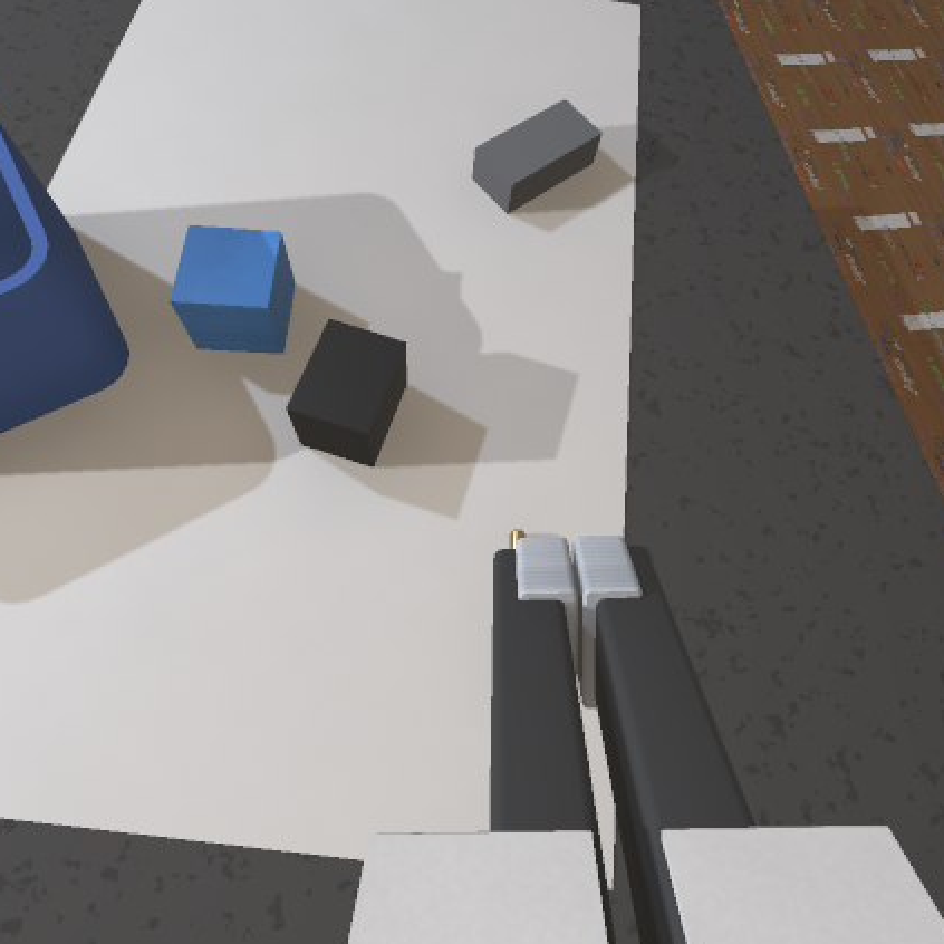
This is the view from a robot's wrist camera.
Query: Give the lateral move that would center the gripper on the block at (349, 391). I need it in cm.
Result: It's 7.2 centimetres to the left.
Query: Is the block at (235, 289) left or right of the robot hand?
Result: Left, as far as I can tell.
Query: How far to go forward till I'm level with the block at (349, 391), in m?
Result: About 0.165 metres, forward only.
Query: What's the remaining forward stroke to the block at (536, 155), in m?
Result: Still 0.285 metres.
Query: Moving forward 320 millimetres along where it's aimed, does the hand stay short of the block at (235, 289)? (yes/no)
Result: No
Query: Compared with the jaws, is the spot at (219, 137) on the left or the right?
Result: Looks like left.
